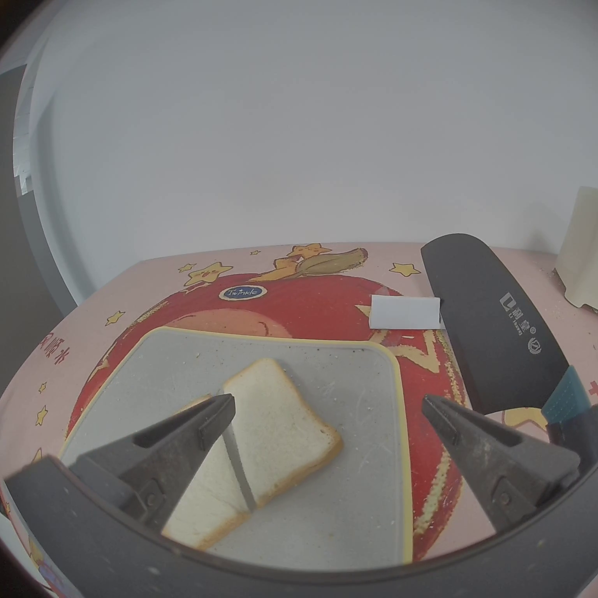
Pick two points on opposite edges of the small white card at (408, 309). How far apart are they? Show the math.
Physical size ≈ 2.8 cm
Opposite edges: (407, 329), (409, 296)
Size in the image = √((409 − 407)² + (329 − 296)²) = 33 px
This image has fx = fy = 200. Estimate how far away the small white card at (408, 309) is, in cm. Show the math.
Depth = focal length × physical size ÷ size in the image = 200 × 2.8 ÷ 33 = 17.0 cm
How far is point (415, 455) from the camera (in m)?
0.089
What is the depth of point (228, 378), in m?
0.137
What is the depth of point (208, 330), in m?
0.186
